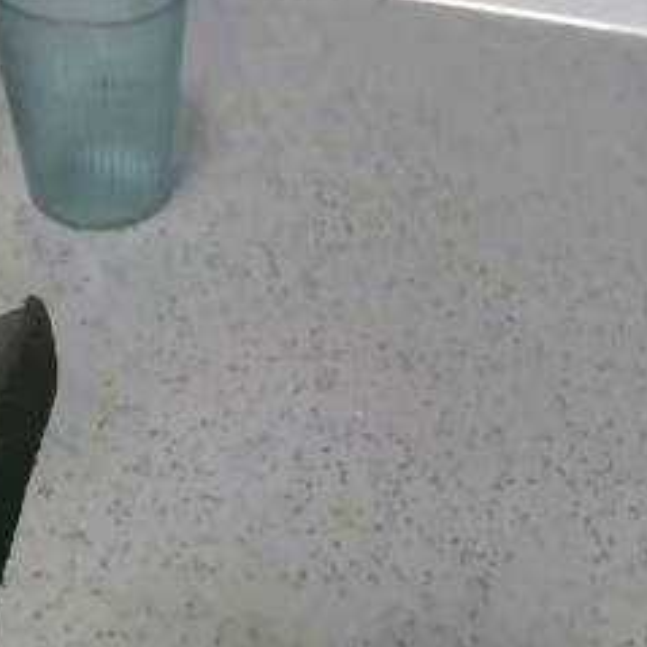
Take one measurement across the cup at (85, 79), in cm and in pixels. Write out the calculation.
Actual span ≈ 7.5 cm
Opposite edges: (4, 79), (182, 79)
Apparent span = 182 - 4 = 178 px
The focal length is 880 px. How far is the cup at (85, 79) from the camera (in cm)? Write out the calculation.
Depth = focal length * actual span / apparent span = 880 * 7.5 / 178 = 37.1 cm
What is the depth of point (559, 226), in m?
0.46
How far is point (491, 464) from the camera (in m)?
0.36
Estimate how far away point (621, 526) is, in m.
0.34
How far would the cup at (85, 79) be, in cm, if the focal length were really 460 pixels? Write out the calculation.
Depth = focal length * actual span / apparent span = 460 * 7.5 / 178 = 19.4 cm
